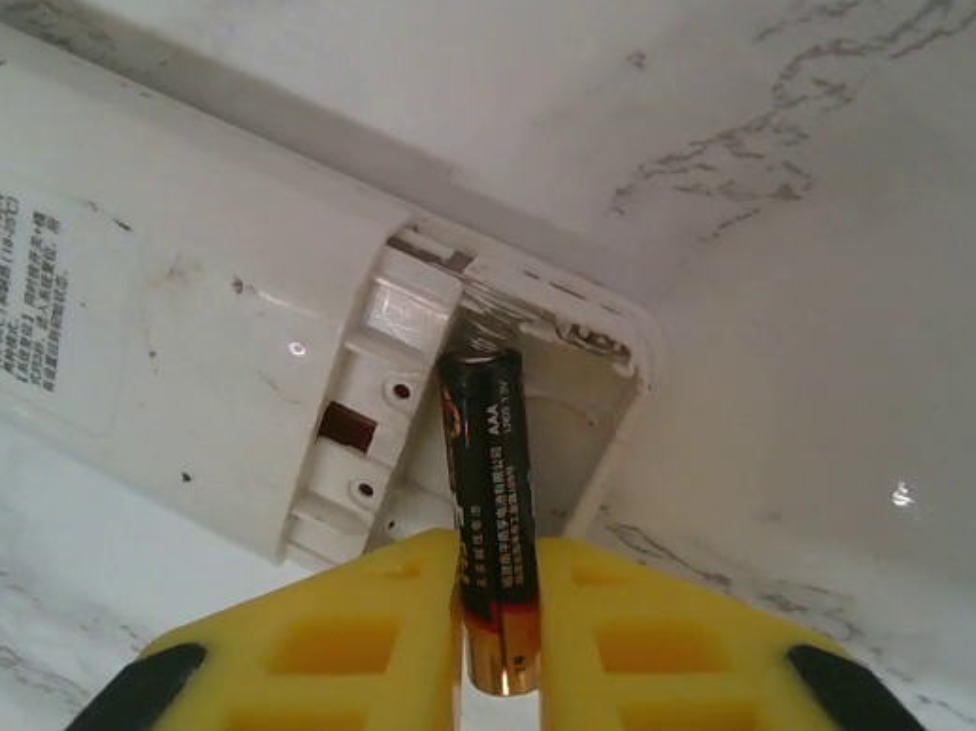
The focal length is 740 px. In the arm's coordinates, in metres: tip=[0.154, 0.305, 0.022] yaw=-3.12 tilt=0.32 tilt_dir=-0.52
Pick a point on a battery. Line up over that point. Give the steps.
Battery: at (492, 526)
Where the gripper would land: (500, 571)
Gap right in the image ≈ 0.002 m
Gap up in the image ≈ 0.011 m
Image right, in the arm's axes = (cos(yaw), sin(yaw)) = (cos(-3.12), sin(-3.12)) = (-1.000, -0.022)
Image up, in the arm's axes = (-sin(yaw), cos(yaw)) = (0.022, -1.000)
Move = gap right * image right + gap up * image up = 0.002 * (-1.000, -0.022) + 0.011 * (0.022, -1.000) = (-0.002, -0.011) m
Goal = tip + move = (0.154, 0.305) + (-0.002, -0.011) = (0.152, 0.294) m
Length of the move = sqrt((-0.002)^2 + (-0.011)^2) = 0.011 m
Already lined up (within 0.02 m)? 0.011 < 0.02, so yes
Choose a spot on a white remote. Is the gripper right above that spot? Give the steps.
White remote: at (159, 308)
Where the gripper would land: (500, 571)
Gap right in the image ≈ -0.040 m
Gap up in the image ≈ 0.033 m
Image right, in the arm's axes = (cos(yaw), sin(yaw)) = (cos(-3.12), sin(-3.12)) = (-1.000, -0.022)
Image up, in the arm's axes = (-sin(yaw), cos(yaw)) = (0.022, -1.000)
Move = gap right * image right + gap up * image up = -0.040 * (-1.000, -0.022) + 0.033 * (0.022, -1.000) = (0.041, -0.032) m
Goal = tip + move = (0.154, 0.305) + (0.041, -0.032) = (0.195, 0.273) m
Length of the move = sqrt(0.041^2 + (-0.032)^2) = 0.052 m
Lined up (within 0.02 m)? 0.052 >= 0.02, so no
